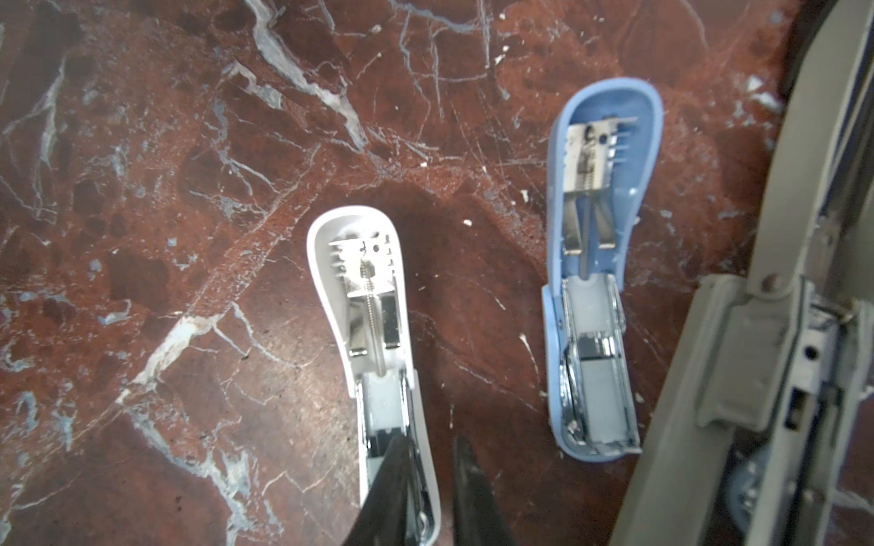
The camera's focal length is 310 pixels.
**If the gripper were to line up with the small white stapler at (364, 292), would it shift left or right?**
Pretty sure it's left.

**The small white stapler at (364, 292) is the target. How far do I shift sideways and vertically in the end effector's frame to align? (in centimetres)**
Move 2 cm left and 4 cm up.

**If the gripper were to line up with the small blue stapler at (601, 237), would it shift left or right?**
Pretty sure it's right.

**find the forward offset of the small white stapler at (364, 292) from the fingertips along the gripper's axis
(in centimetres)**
Something like 3 cm.

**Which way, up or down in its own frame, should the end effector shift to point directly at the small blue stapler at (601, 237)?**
Go up.

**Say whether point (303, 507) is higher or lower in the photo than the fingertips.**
In the photo, point (303, 507) appears lower than the fingertips.

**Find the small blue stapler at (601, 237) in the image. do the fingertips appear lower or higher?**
In the image, the fingertips appear lower than the small blue stapler at (601, 237).

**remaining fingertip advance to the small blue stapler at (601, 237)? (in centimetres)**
Something like 3 cm.

